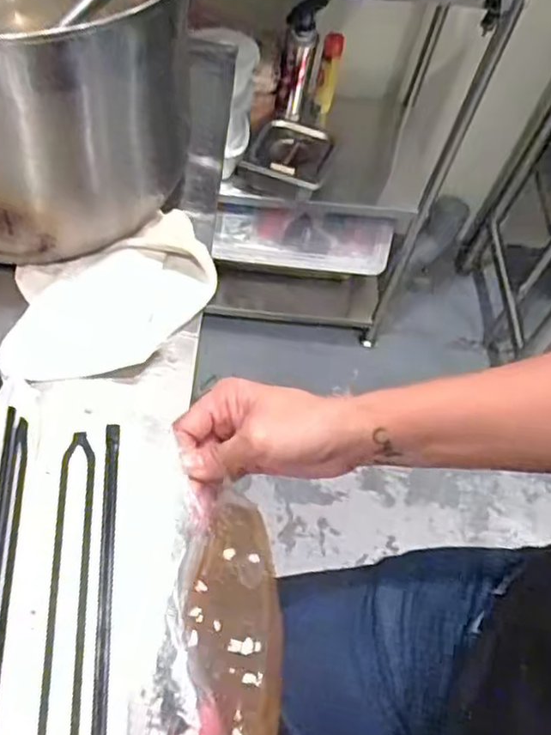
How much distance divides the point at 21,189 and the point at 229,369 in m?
1.096

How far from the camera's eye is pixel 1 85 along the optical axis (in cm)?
51.1

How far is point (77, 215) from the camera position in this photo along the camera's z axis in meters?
0.629

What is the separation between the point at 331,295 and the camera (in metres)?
1.639

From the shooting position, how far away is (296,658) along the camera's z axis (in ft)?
1.679

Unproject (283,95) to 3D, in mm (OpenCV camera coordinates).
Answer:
(13, -549, 1404)

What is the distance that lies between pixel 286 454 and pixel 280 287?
4.052 ft

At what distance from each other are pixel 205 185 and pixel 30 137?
0.686m

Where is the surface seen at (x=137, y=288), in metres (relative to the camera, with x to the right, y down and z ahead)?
(-0.134, -0.076, 0.658)

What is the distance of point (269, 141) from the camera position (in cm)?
131.0

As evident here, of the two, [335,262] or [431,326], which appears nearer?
[335,262]

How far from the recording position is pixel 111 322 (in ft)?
2.072

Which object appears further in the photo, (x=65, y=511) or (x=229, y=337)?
(x=229, y=337)

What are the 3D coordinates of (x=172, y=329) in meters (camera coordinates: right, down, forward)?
(-0.098, -0.036, 0.648)

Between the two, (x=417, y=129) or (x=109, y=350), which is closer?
(x=109, y=350)

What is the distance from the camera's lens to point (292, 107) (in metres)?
1.413

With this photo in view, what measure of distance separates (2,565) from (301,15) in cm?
114.5

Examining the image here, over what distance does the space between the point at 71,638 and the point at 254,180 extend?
1008 millimetres

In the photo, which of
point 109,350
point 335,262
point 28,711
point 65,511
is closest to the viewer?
point 28,711

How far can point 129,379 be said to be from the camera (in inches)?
23.73

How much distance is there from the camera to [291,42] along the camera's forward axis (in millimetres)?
1308

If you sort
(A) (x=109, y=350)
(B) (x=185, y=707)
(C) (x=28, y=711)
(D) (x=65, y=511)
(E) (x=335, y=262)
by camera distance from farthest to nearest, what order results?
1. (E) (x=335, y=262)
2. (A) (x=109, y=350)
3. (D) (x=65, y=511)
4. (C) (x=28, y=711)
5. (B) (x=185, y=707)

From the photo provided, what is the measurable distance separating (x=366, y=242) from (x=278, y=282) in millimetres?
265
